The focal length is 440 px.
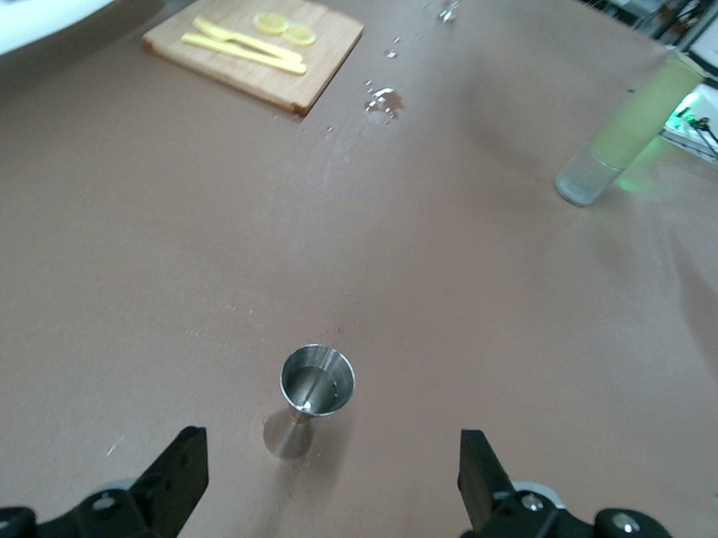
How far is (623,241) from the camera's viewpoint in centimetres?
68.2

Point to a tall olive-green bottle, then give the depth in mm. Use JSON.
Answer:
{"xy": [628, 128], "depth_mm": 596}

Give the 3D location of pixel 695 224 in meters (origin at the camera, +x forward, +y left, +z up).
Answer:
(0.789, -0.608, 0.090)

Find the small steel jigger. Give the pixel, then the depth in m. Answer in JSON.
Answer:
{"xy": [316, 382], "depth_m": 0.286}

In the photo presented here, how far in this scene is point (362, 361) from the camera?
0.417 m

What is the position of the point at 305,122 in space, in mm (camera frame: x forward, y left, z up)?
(608, 80, 212)

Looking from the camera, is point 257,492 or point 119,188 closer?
point 257,492

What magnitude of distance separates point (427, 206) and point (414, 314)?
0.585 ft

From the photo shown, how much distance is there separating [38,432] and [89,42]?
0.509 meters

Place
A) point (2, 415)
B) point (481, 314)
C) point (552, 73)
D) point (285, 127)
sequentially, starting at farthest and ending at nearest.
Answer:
point (552, 73), point (285, 127), point (481, 314), point (2, 415)

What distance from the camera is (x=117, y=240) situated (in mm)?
411

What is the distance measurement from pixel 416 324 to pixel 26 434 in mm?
339

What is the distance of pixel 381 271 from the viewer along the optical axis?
491 mm

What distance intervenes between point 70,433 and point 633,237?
77.7 cm

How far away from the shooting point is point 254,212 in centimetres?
48.4

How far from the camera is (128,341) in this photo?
360 mm

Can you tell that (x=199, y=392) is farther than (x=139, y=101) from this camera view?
No

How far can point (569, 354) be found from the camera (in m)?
0.505

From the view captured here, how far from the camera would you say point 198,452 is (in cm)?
14.2
